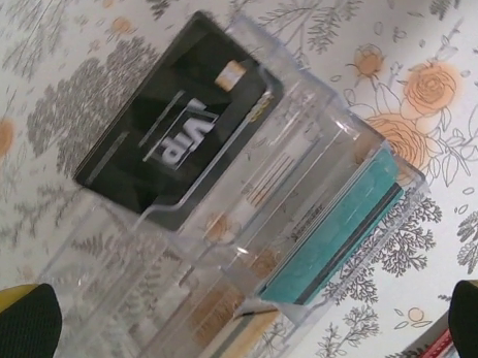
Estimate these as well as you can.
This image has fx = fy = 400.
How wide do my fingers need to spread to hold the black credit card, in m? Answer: 0.053
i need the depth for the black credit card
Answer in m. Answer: 0.169
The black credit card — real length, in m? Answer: 0.085
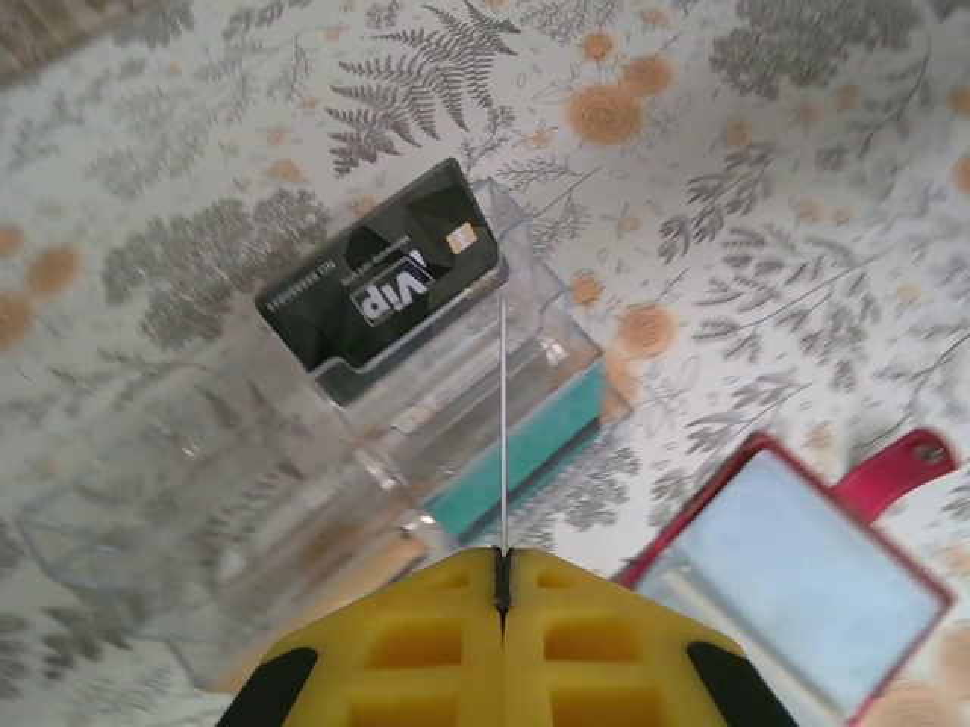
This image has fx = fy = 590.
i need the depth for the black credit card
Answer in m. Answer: 0.212
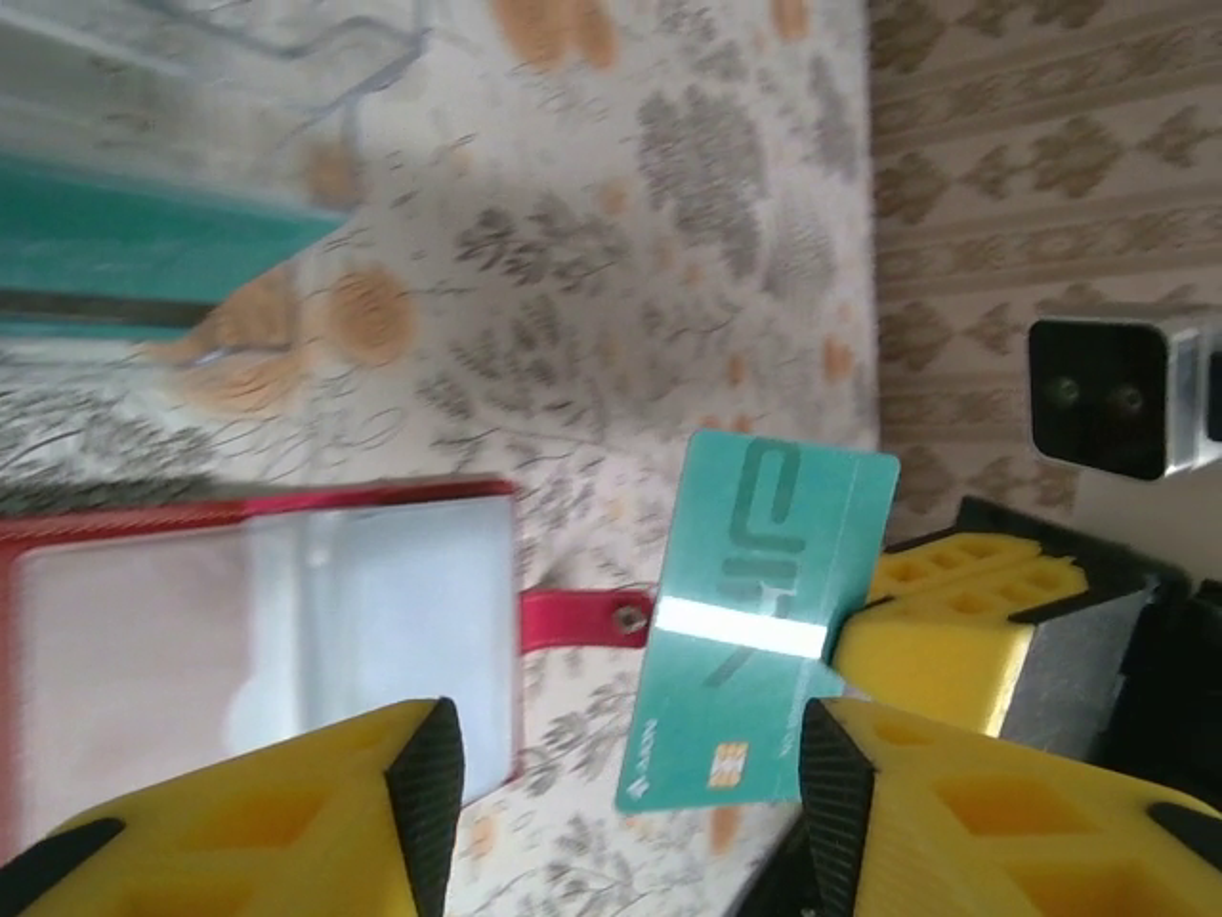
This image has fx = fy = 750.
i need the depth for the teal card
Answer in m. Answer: 0.156
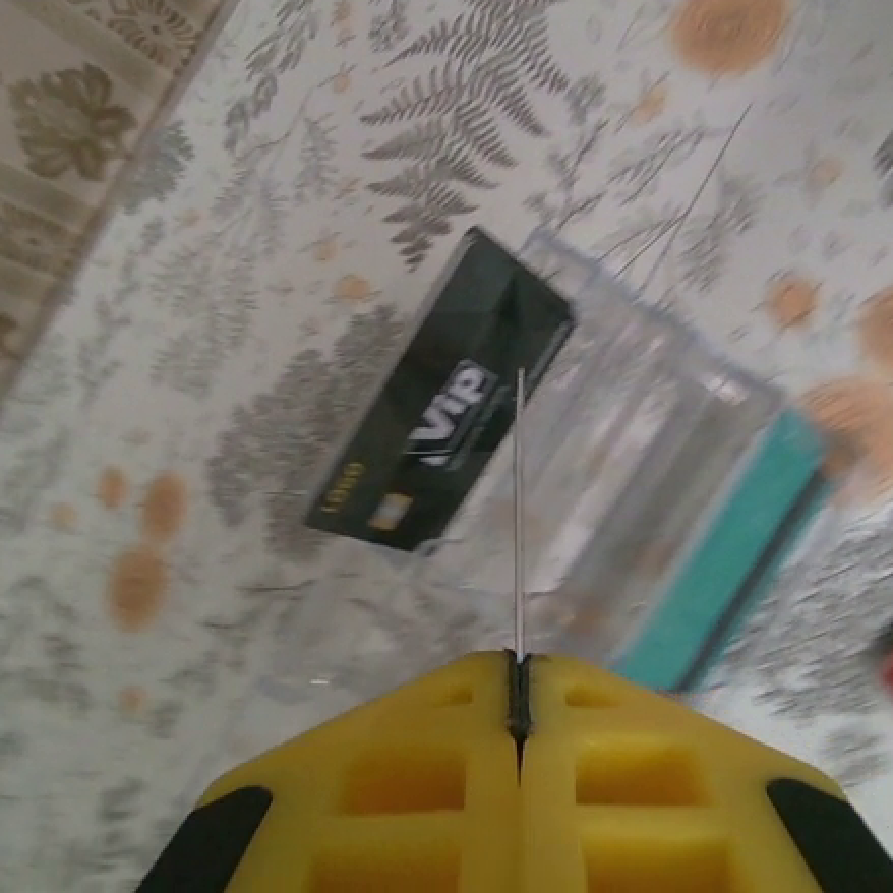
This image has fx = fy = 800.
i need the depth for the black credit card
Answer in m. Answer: 0.217
